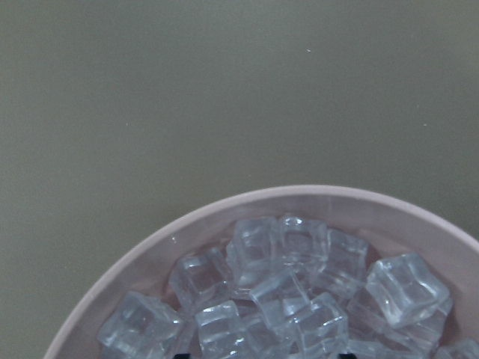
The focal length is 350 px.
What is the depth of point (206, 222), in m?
0.129
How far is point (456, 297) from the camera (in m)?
0.152
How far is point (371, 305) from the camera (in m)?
0.161
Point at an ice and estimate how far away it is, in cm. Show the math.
Position in the image: (406, 291)
Edge pixels: (387, 258), (425, 318)
Apparent span = √((425 - 387)² + (318 - 258)²) = 71 px
True span ≈ 3.0 cm
Depth = focal length × true span / apparent span = 350 × 3.0 / 71 = 14.8 cm
